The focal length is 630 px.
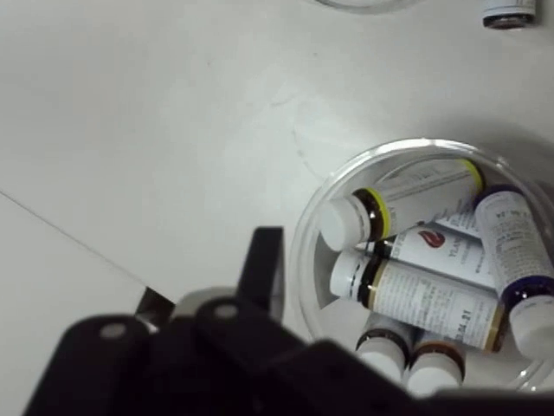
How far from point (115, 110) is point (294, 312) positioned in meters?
0.158

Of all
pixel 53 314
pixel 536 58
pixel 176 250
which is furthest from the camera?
pixel 53 314

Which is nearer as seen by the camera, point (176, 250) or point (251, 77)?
point (251, 77)

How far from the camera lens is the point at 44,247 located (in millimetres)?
411

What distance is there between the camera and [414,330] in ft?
0.930

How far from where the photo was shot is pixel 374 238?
0.269 metres

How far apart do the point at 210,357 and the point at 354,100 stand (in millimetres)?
240

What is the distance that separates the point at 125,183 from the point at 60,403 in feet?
0.983

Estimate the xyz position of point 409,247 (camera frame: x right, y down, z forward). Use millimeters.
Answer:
(60, 18, 281)

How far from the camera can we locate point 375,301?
0.905 ft

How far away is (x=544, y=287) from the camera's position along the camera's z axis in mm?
233

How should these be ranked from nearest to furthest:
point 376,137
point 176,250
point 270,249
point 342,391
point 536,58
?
point 342,391
point 270,249
point 536,58
point 376,137
point 176,250

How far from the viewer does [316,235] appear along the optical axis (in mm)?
284

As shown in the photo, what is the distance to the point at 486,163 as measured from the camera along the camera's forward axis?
28.9cm

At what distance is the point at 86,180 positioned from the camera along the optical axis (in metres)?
0.395

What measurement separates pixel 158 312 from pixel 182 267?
0.034 meters

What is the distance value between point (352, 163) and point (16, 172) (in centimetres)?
21.9

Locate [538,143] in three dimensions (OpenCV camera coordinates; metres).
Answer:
(0.129, -0.032, 0.301)

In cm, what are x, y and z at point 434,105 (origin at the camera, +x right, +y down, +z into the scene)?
(8.1, -5.2, 31.6)

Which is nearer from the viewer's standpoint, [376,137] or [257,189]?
[376,137]

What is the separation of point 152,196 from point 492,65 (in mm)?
204

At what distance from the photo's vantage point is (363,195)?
0.872ft

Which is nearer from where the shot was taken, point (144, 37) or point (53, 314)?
point (144, 37)
